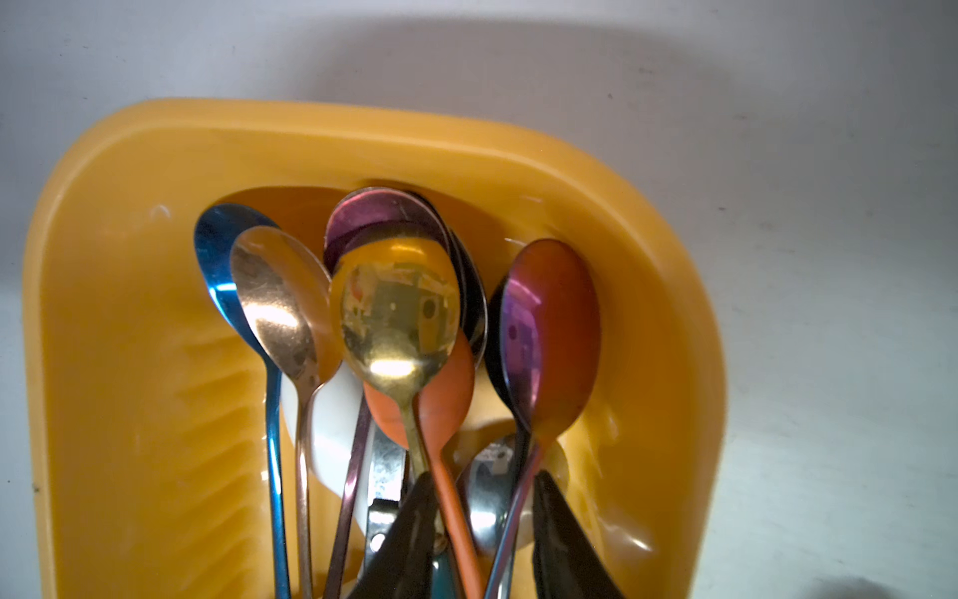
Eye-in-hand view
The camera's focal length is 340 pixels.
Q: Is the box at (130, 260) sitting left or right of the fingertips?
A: left
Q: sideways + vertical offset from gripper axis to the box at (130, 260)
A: left 94 millimetres and up 56 millimetres
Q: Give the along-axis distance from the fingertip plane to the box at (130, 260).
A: ~22 millimetres
